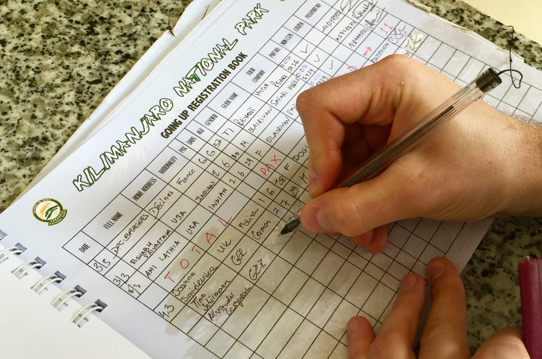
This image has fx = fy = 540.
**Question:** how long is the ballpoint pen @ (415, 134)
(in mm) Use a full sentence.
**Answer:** At its longest, the ballpoint pen @ (415, 134) measures roughly 133 mm.

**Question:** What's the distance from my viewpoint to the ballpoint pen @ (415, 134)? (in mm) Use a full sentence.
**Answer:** From the lens, the ballpoint pen @ (415, 134) is about 257 mm away.

